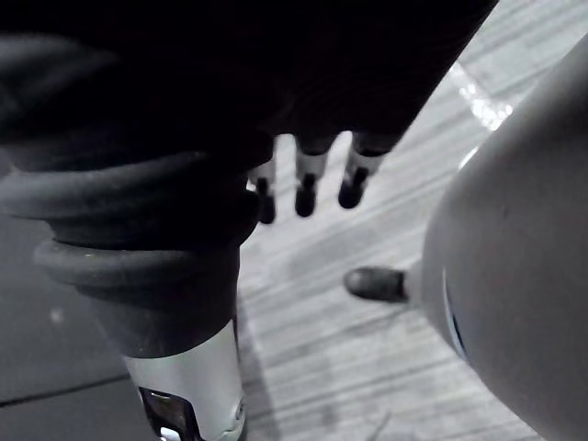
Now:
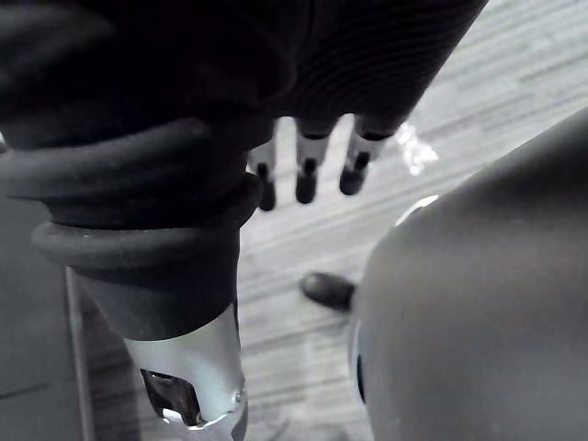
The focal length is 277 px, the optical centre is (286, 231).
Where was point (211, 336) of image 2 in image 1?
on the gripper
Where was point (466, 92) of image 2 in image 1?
[535, 47]
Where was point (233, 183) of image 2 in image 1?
on the gripper
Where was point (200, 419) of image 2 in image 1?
on the gripper
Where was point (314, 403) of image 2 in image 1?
[419, 391]
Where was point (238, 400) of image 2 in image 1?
on the gripper
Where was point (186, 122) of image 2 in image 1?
on the gripper
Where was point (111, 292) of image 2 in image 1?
on the gripper
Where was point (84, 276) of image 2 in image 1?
on the gripper
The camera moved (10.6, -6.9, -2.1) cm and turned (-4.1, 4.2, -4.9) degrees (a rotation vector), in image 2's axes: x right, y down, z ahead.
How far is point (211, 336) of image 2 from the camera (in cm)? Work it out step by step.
Same point in image 1: it moves with the camera, so can't triangulate
Depth by eye ≈ 9.0 cm
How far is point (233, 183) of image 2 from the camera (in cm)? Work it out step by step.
Same point in image 1: it moves with the camera, so can't triangulate
Depth by eye ≈ 6.8 cm
